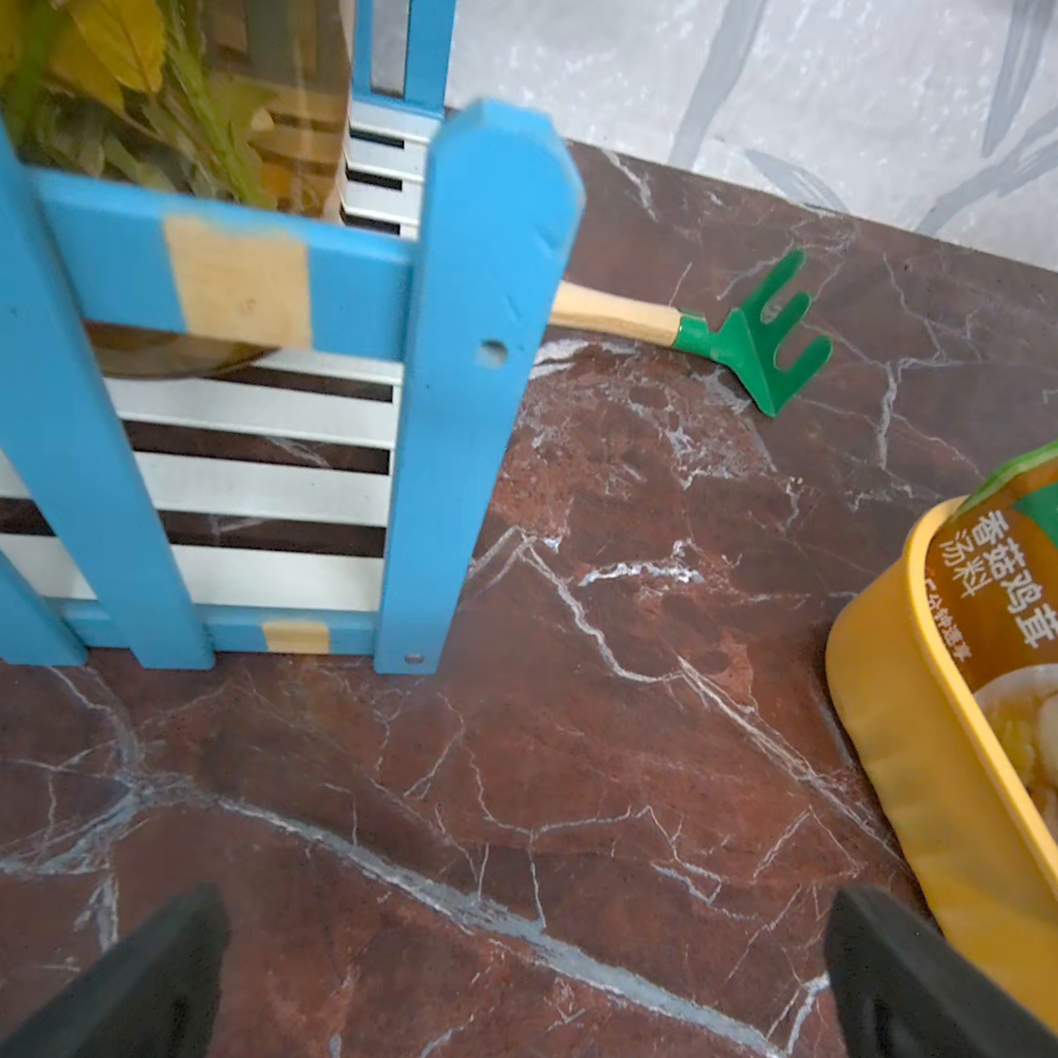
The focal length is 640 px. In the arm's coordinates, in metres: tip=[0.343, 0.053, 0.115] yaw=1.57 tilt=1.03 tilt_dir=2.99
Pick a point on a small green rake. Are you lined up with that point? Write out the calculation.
Small green rake: pixel (745, 344)
Spot straight below the gripper: (436, 947)
Error right in the picture ≈ 0.146 m
Error up in the picture ≈ 0.262 m
Picture right, in the arm's axes = (cos(yaw), sin(yaw)) = (cos(1.57), sin(1.57)) = (0.001, 1.000)
Picture up, in the arm's axes = (-sin(yaw), cos(yaw)) = (-1.000, 0.001)
Move = error right * picture right + error up * picture up = 0.146 * (0.001, 1.000) + 0.262 * (-1.000, 0.001) = (-0.262, 0.146) m
Target = tip + move = (0.343, 0.053) + (-0.262, 0.146) = (0.081, 0.199) m
Distance to move = sqrt((-0.262)^2 + 0.146^2) = 0.300 m
Lined up (within 0.02 m)? 0.300 >= 0.02, so no
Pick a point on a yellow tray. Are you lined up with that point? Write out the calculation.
Yellow tray: pixel (1015, 914)
Spot straight below the gripper: (436, 947)
Error right in the picture ≈ 0.164 m
Error up in the picture ≈ 0.007 m
Picture right, in the arm's axes = (cos(yaw), sin(yaw)) = (cos(1.57), sin(1.57)) = (0.001, 1.000)
Picture up, in the arm's axes = (-sin(yaw), cos(yaw)) = (-1.000, 0.001)
Move = error right * picture right + error up * picture up = 0.164 * (0.001, 1.000) + 0.007 * (-1.000, 0.001) = (-0.007, 0.164) m
Target = tip + move = (0.343, 0.053) + (-0.007, 0.164) = (0.336, 0.217) m
Distance to move = sqrt((-0.007)^2 + 0.164^2) = 0.164 m
Lined up (within 0.02 m)? 0.164 >= 0.02, so no
